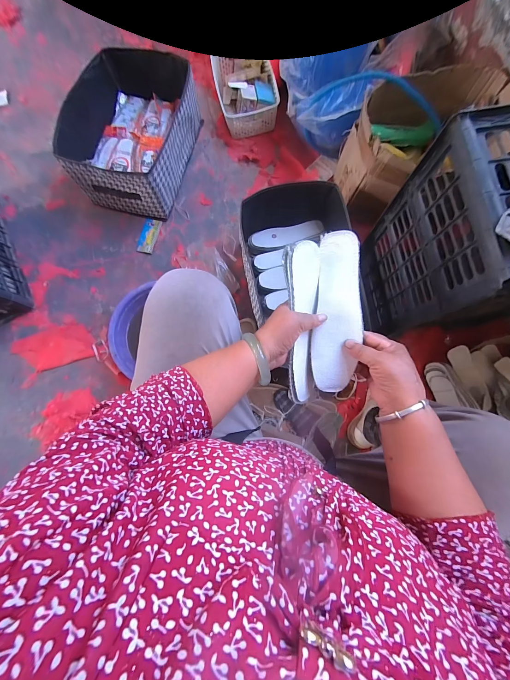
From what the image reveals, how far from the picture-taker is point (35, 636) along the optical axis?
4.53 inches

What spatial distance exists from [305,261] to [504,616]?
0.40 meters

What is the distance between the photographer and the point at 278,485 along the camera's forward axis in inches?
9.00

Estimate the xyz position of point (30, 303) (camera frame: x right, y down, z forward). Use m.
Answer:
(-0.727, -0.119, 0.848)

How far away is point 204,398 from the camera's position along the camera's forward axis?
305 millimetres

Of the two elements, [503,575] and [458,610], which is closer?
[458,610]

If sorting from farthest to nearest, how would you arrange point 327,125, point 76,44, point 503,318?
point 76,44 > point 327,125 > point 503,318

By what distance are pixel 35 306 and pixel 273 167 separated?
3.054 ft

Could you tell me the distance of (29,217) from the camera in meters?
0.92

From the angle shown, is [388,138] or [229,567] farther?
[388,138]

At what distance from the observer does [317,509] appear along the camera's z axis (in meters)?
0.22

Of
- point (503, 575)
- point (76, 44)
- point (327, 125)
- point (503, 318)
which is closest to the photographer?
point (503, 575)

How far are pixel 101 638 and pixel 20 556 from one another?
0.06 metres

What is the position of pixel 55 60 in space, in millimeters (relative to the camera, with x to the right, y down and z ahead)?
(-829, -1161, 1089)

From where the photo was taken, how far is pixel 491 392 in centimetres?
74.3

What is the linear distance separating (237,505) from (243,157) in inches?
42.32

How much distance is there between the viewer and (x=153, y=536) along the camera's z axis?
166 mm

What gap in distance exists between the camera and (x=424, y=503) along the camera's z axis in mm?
281

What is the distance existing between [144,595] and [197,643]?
3.6 cm

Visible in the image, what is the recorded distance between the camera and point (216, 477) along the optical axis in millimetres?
217

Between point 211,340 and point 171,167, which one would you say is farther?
point 171,167

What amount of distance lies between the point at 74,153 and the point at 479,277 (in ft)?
3.63

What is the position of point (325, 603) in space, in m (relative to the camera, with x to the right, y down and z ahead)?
(0.043, 0.160, 0.159)
